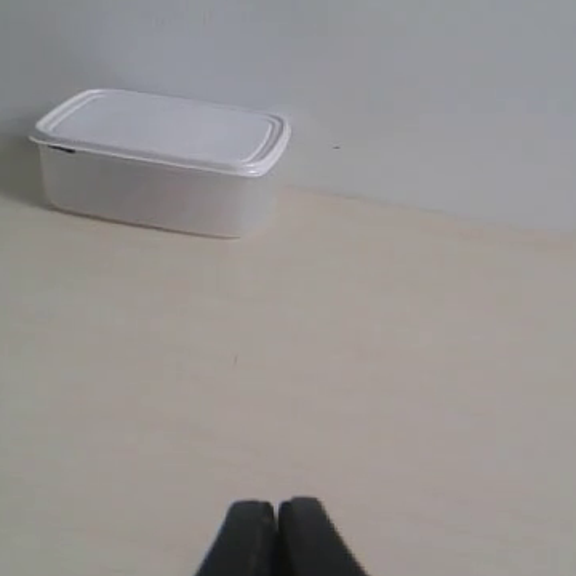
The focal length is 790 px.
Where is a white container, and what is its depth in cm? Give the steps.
Location: (132, 157)
Opposite edges: (34, 142), (273, 179)
Span in pixels = √((273 - 34)² + (179 - 142)²) = 242 px
True span ≈ 18.4 cm
Depth = focal length · true span / span in pixels = 790 · 18.4 / 242 = 60.1 cm
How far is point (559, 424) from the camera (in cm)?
45.4
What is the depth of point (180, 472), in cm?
39.6
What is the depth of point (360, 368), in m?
0.48
